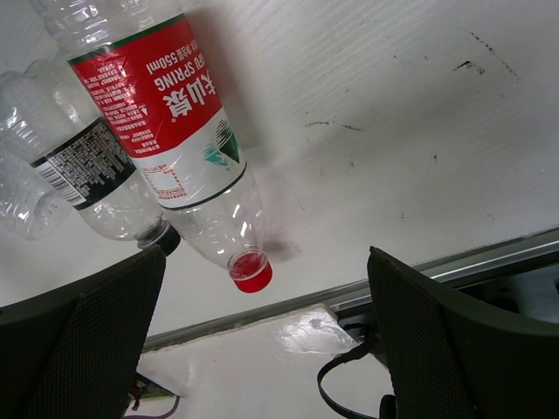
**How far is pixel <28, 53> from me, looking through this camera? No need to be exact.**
0.23m.

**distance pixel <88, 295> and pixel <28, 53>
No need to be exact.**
0.23m.

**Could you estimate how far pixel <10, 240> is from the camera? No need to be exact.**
0.40m.

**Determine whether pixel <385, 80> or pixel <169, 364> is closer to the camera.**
Pixel <385, 80>.

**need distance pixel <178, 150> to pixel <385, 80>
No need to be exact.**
0.12m.

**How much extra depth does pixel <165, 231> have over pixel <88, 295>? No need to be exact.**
0.17m.

